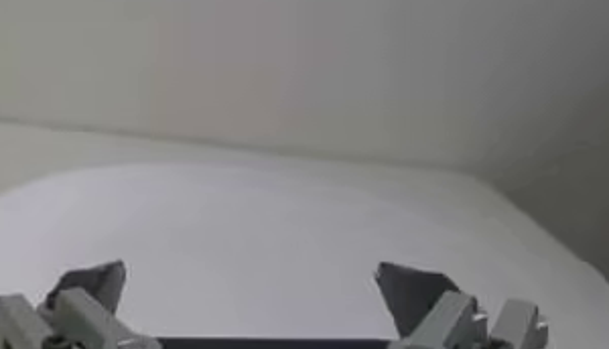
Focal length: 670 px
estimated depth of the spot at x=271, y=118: 665 millimeters
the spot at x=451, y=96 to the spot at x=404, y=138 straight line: 62 millimeters
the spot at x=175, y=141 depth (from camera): 658 millimeters
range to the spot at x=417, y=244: 478 millimeters
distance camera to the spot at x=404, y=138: 690 millimeters
